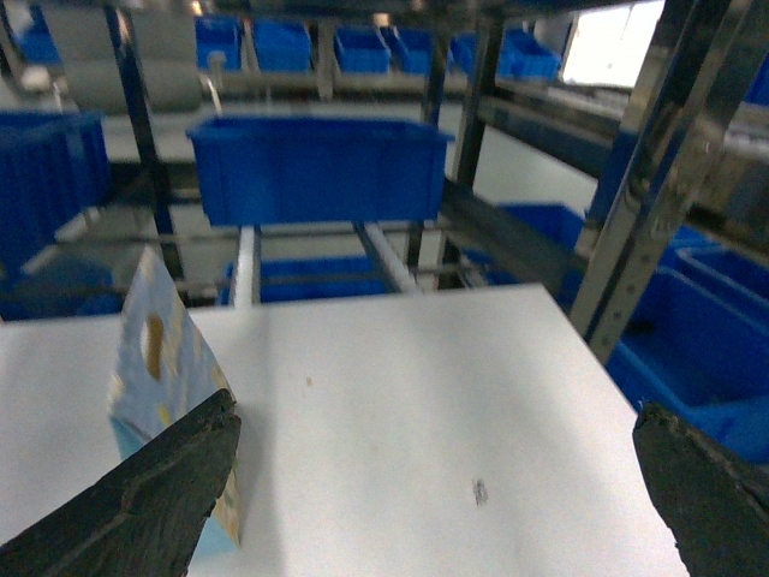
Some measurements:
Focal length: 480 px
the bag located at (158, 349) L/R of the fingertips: Left
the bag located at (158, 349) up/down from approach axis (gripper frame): 3.1 in down
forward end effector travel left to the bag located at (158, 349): 5.0 in
